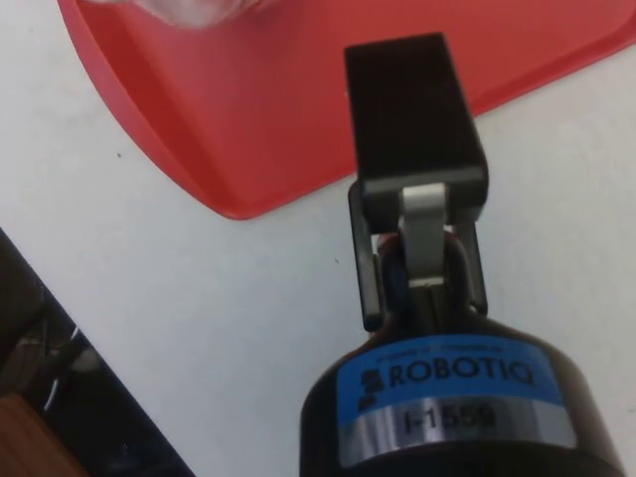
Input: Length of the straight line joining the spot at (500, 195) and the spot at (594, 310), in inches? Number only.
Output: 4.9
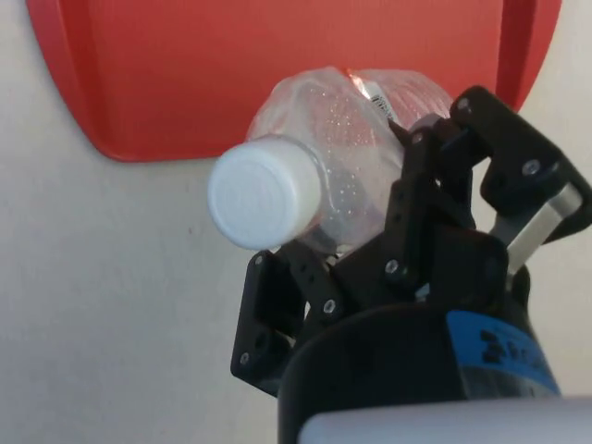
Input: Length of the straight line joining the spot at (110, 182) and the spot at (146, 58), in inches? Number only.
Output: 4.2
